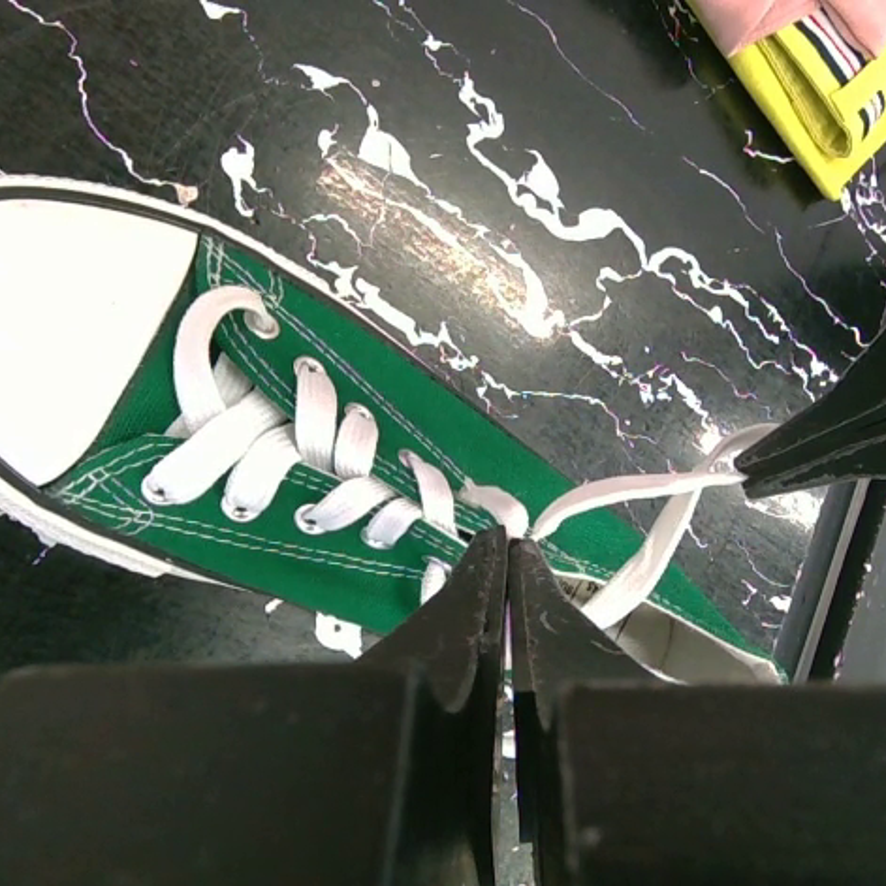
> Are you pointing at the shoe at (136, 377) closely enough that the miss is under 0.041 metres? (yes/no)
no
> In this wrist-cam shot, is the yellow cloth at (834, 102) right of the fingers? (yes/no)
yes
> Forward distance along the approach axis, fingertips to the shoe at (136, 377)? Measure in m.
0.040
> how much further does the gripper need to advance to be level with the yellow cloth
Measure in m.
0.241
